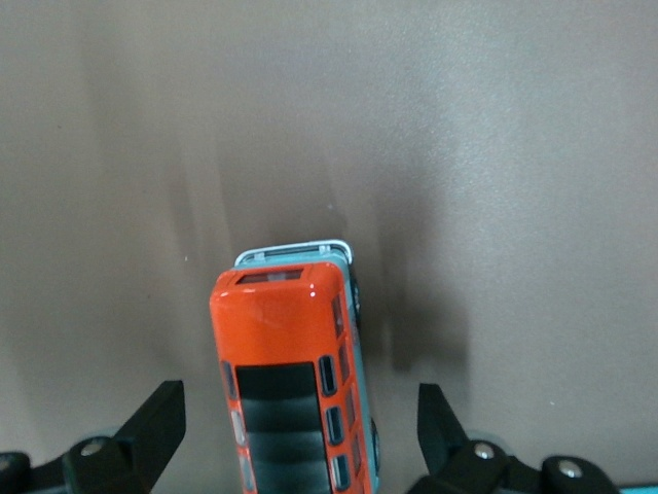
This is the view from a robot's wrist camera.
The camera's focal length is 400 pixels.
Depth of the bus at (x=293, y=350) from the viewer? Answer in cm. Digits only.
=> 12.6
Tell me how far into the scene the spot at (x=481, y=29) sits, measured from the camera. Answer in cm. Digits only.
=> 15.4
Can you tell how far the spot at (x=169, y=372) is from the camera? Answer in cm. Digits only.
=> 20.0
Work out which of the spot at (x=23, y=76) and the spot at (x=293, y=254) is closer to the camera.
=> spot at (x=293, y=254)
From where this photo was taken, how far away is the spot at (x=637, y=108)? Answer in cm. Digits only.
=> 15.1
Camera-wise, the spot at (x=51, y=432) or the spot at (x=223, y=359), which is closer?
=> spot at (x=223, y=359)
